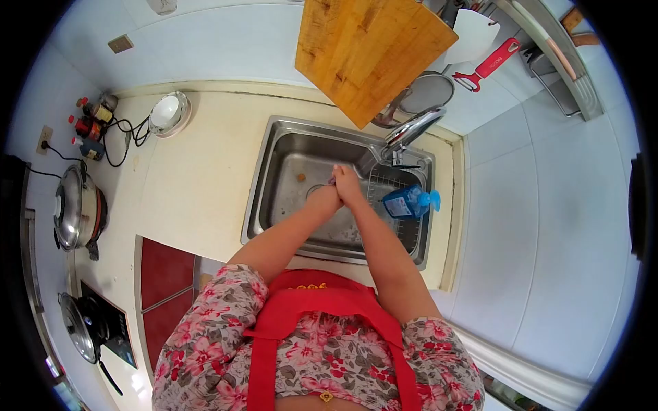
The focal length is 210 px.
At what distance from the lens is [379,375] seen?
170 millimetres

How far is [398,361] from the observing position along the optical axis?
0.592 feet

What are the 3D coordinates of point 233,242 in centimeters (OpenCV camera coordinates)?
(-27.7, 10.8, 60.3)

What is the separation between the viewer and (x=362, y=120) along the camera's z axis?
1.405ft

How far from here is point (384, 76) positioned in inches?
10.83

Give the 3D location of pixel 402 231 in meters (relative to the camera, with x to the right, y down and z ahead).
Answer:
(0.305, 0.092, 0.769)

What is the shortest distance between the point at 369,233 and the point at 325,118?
457mm

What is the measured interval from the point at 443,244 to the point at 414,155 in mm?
352

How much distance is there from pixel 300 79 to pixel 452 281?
2.840ft

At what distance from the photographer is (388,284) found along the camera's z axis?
1.171 feet

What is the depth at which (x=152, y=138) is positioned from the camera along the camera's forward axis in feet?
1.904

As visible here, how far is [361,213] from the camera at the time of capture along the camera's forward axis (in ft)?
1.473

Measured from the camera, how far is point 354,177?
494 millimetres

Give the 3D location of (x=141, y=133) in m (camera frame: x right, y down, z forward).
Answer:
(-0.708, -0.292, 0.554)

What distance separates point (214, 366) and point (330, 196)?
408 millimetres

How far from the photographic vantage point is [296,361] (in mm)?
178

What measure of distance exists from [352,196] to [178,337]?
42.6 cm

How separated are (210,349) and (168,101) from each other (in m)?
0.799
